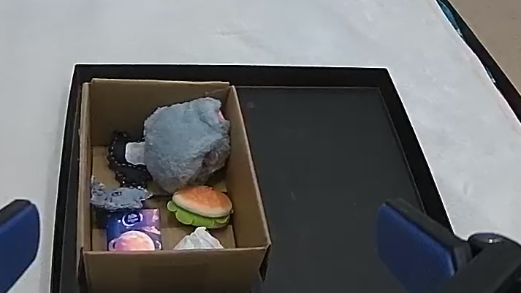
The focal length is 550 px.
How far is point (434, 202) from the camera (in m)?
0.513
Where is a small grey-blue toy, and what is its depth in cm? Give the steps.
Location: (188, 141)
Endpoints: (144, 154), (230, 135)
Span in pixels = sqrt((230 - 144)^2 + (154 - 135)^2) = 88 px
Physical span: about 7.8 cm
Depth = focal length * physical span / span in pixels = 550 * 7.8 / 88 = 48.8 cm
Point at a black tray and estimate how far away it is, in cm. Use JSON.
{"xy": [335, 147], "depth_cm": 57.9}
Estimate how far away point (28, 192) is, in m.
0.497
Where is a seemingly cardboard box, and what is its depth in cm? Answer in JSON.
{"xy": [112, 104], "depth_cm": 50.4}
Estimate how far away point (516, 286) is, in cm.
7.7
